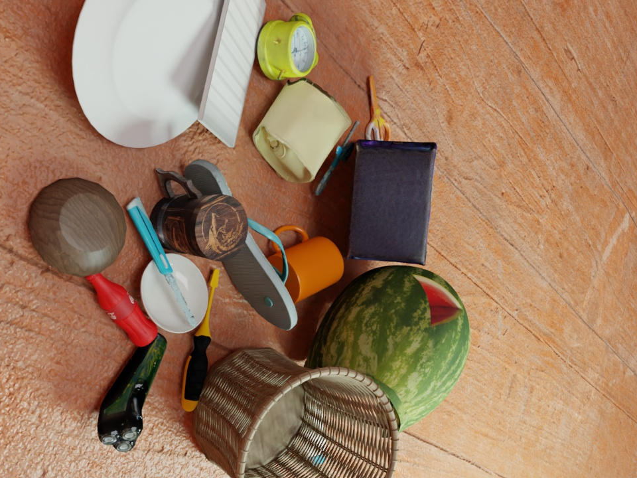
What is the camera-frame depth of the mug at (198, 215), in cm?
76.0
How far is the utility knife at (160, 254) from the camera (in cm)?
77.1
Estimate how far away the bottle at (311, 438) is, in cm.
97.6
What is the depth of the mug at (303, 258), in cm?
91.8
